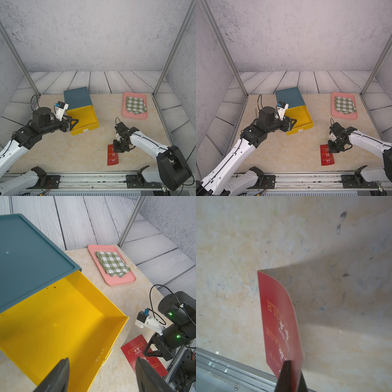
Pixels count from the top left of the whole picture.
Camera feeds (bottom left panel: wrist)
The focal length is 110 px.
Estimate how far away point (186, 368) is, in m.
0.43
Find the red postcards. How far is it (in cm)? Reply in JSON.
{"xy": [134, 348], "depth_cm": 40.5}
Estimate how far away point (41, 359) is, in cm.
20.2
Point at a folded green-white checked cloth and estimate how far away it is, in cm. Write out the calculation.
Location: (112, 264)
Edge pixels: (101, 251), (123, 275)
Size in the image = √((123 - 101)² + (275 - 251)²) = 33 px
True size ≈ 19.4 cm
Distance = focal length · true size / size in the image = 110 · 19.4 / 33 = 64.7 cm
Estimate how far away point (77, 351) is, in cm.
23.3
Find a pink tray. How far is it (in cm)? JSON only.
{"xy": [125, 280], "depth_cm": 63.0}
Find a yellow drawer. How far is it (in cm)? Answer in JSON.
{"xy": [49, 323], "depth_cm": 23.7}
